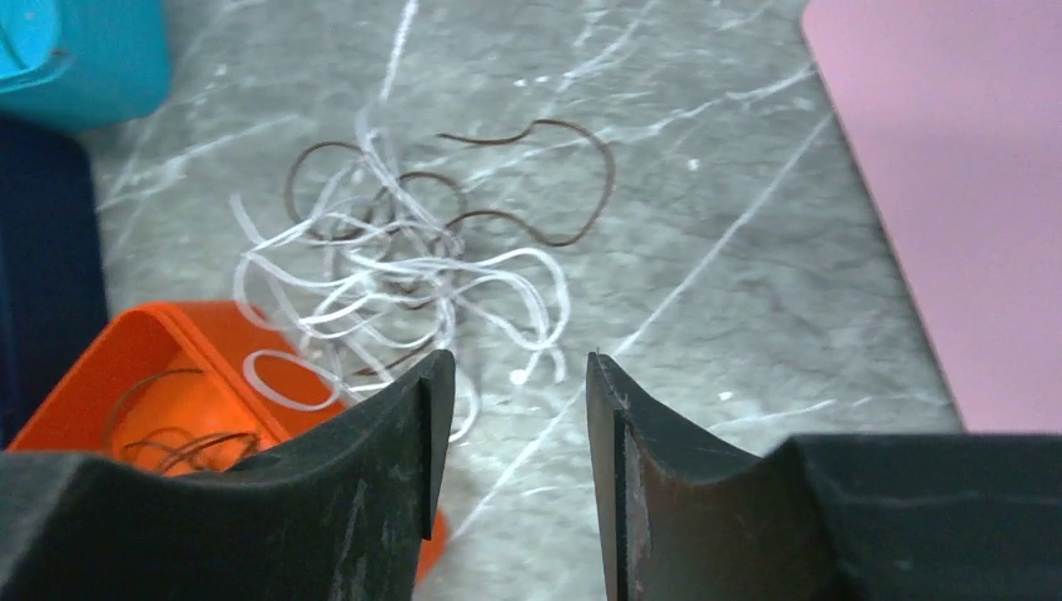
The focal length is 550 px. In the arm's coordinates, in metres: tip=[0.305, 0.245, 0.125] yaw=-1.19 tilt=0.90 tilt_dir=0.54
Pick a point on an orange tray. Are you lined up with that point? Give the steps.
Orange tray: pixel (189, 341)
Where the gripper would land if lowered vertically: (579, 340)
Error right in the picture ≈ -0.164 m
Error up in the picture ≈ 0.002 m
Picture right, in the arm's axes = (cos(yaw), sin(yaw)) = (cos(-1.19), sin(-1.19)) = (0.372, -0.928)
Picture up, in the arm's axes = (-sin(yaw), cos(yaw)) = (0.928, 0.372)
Move = error right × picture right + error up × picture up = -0.164 × (0.372, -0.928) + 0.002 × (0.928, 0.372) = (-0.059, 0.153) m
Target = tip + move = (0.305, 0.245) + (-0.059, 0.153) = (0.246, 0.398) m
Length of the move = √((-0.059)² + 0.153²) = 0.164 m
Lined up (within 0.02 m)? 0.164 ≥ 0.02, so no
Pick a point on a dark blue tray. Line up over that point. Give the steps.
Dark blue tray: pixel (53, 294)
Where the gripper would land if lowered vertically: (579, 340)
Error right in the picture ≈ -0.278 m
Error up in the picture ≈ 0.024 m
Picture right, in the arm's axes = (cos(yaw), sin(yaw)) = (cos(-1.19), sin(-1.19)) = (0.372, -0.928)
Picture up, in the arm's axes = (-sin(yaw), cos(yaw)) = (0.928, 0.372)
Move = error right × picture right + error up × picture up = -0.278 × (0.372, -0.928) + 0.024 × (0.928, 0.372) = (-0.081, 0.267) m
Target = tip + move = (0.305, 0.245) + (-0.081, 0.267) = (0.224, 0.512) m
Length of the move = √((-0.081)² + 0.267²) = 0.279 m
Lined up to begin with (within 0.02 m)? 0.279 ≥ 0.02, so no
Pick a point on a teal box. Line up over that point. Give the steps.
Teal box: pixel (83, 46)
Where the gripper would land if lowered vertically: (579, 340)
Error right in the picture ≈ -0.232 m
Error up in the picture ≈ 0.144 m
Picture right, in the arm's axes = (cos(yaw), sin(yaw)) = (cos(-1.19), sin(-1.19)) = (0.372, -0.928)
Picture up, in the arm's axes = (-sin(yaw), cos(yaw)) = (0.928, 0.372)
Move = error right × picture right + error up × picture up = -0.232 × (0.372, -0.928) + 0.144 × (0.928, 0.372) = (0.047, 0.269) m
Target = tip + move = (0.305, 0.245) + (0.047, 0.269) = (0.352, 0.514) m
Length of the move = √(0.047² + 0.269²) = 0.273 m
Lined up to begin with (within 0.02 m)? 0.273 ≥ 0.02, so no
